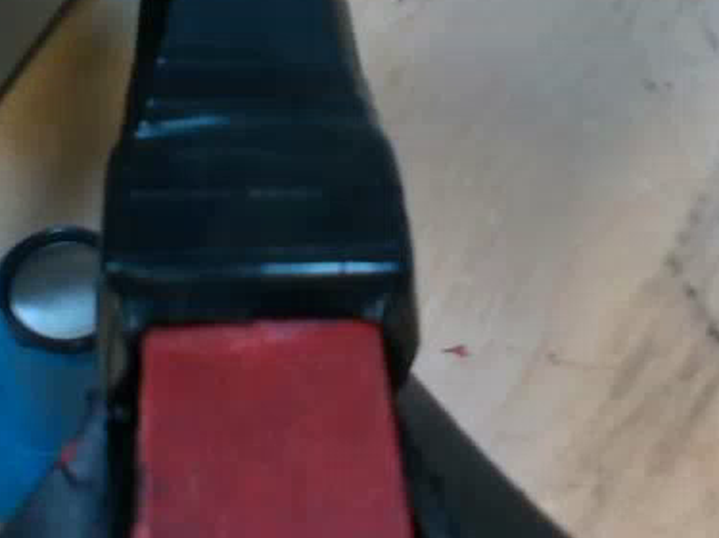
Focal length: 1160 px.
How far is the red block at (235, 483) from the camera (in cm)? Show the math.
True size ~ 1.9 cm
Opposite edges: (140, 483), (403, 483)
Size in the image = 403 - 140 = 263 px
Depth = focal length * true size / size in the image = 1160 * 1.9 / 263 = 8.4 cm
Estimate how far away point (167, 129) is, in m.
0.10
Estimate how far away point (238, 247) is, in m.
0.09
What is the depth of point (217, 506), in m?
0.08
